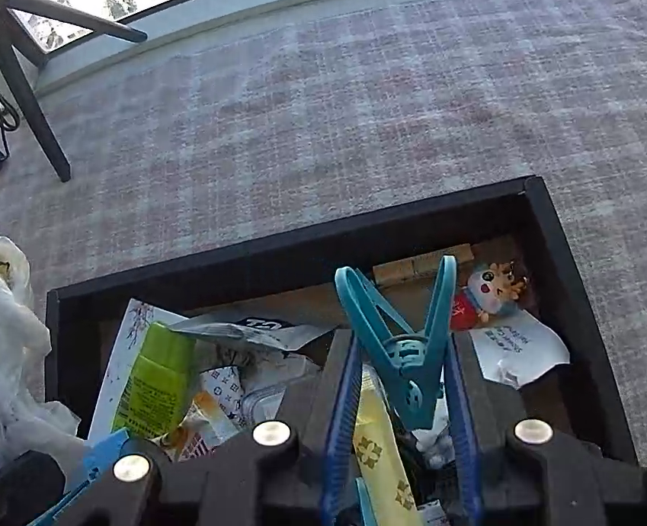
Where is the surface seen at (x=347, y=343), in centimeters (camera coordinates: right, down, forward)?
(0.6, 1.9, 11.2)

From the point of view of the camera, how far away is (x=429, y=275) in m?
0.28

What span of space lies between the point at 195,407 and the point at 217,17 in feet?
1.21

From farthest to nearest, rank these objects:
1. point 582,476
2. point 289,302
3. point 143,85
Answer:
1. point 143,85
2. point 289,302
3. point 582,476

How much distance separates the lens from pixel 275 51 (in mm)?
389

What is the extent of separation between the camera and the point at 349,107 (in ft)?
1.14

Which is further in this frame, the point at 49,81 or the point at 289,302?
the point at 49,81

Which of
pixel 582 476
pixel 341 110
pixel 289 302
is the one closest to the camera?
pixel 582 476

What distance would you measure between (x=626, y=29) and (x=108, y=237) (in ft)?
1.60

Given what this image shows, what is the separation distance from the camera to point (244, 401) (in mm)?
227

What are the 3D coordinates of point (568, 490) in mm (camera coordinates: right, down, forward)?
(37, 37, 61)

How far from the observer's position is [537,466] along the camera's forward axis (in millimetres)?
69

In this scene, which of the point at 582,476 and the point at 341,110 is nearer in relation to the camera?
the point at 582,476

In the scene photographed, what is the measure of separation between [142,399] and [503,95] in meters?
0.32

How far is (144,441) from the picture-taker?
223 millimetres

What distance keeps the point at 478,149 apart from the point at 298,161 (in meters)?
0.13

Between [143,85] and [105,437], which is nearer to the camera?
[105,437]

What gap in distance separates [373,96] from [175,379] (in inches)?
9.82

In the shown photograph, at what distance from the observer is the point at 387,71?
35.5 cm

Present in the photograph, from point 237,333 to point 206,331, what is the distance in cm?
2.4

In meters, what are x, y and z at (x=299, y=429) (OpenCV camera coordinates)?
(-0.005, 0.032, 0.086)

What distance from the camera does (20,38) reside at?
378mm

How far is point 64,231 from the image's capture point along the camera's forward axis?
1.206 ft
